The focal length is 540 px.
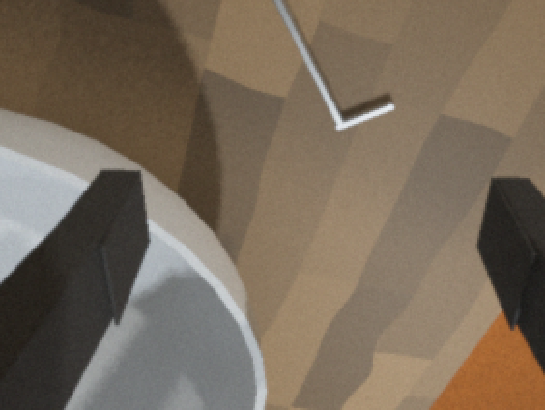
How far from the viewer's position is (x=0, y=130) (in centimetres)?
14.2

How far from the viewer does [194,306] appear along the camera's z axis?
23.9 centimetres

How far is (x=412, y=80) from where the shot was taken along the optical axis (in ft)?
0.591

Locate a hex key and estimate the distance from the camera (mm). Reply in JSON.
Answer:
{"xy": [314, 66], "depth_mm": 176}

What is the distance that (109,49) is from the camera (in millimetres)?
181
